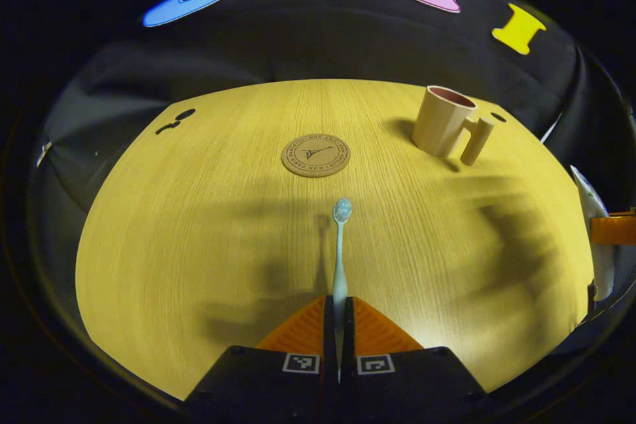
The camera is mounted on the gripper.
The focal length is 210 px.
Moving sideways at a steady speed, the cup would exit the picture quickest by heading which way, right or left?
right

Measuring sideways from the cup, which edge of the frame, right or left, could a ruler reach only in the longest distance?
left

